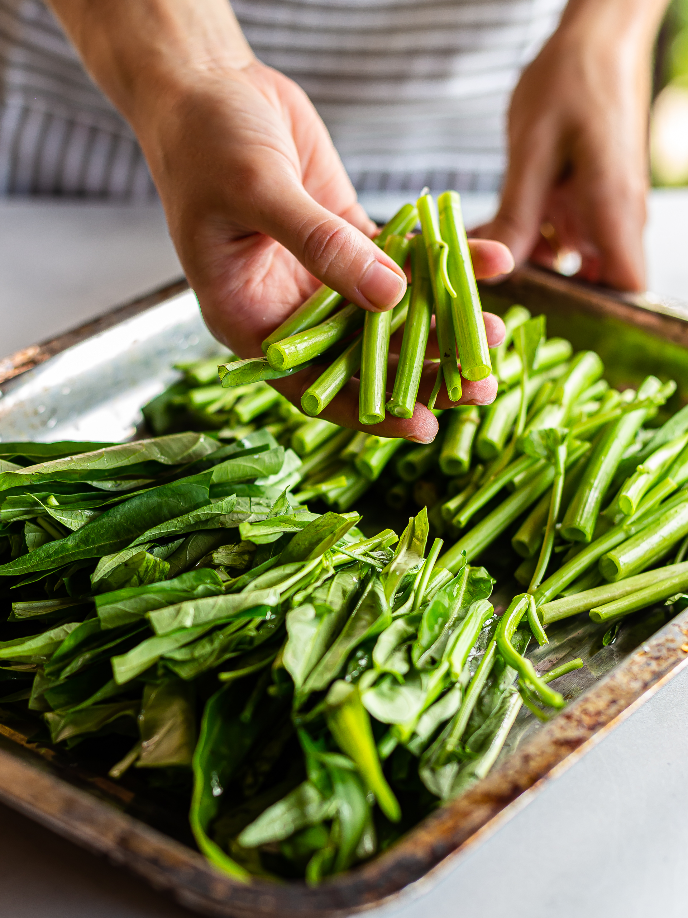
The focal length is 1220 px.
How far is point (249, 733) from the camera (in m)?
0.392
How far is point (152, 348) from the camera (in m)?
0.611
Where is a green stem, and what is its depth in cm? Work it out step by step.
Position in the image: (440, 294)
Edge pixels: (426, 195), (455, 400)
Size in the image = √((455 - 426)² + (400 - 195)²) = 207 px
Actual size ≈ 8.2 cm
Distance = focal length × actual size / size in the image = 1220 × 8.2 / 207 = 48.3 cm
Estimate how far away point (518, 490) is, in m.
0.526
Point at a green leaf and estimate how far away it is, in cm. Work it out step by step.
Position in the image: (224, 763)
Edge pixels: (205, 855), (240, 684)
Size in the image = √((240 - 205)² + (855 - 684)²) = 175 px
Actual size ≈ 5.5 cm
Distance = focal length × actual size / size in the image = 1220 × 5.5 / 175 = 38.3 cm
